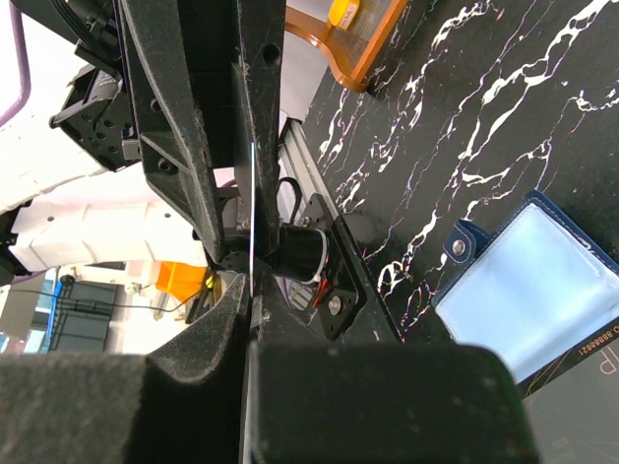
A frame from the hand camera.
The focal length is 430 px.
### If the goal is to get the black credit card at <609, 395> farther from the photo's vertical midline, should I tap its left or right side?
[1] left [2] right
1

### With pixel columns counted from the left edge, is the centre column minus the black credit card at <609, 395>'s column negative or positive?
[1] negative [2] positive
1

